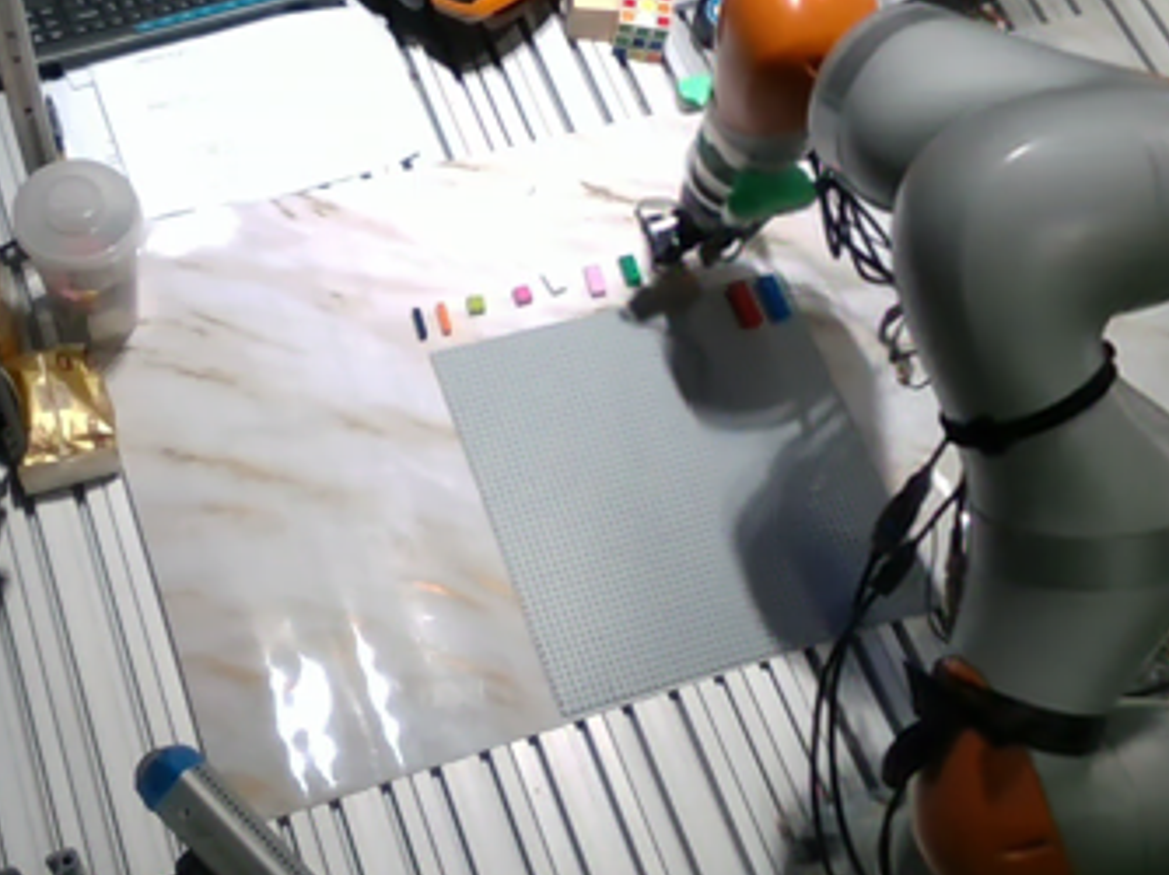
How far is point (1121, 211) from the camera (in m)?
0.85
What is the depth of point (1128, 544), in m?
0.91
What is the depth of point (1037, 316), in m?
0.87
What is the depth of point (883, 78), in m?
1.03
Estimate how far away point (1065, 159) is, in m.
0.85
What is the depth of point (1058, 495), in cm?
91.1
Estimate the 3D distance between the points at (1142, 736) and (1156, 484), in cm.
18.3
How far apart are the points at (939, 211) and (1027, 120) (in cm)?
7.0
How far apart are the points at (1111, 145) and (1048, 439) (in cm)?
16.5
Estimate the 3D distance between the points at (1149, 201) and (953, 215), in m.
0.10
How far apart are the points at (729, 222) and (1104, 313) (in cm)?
59.0
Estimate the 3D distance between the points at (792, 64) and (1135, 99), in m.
0.35
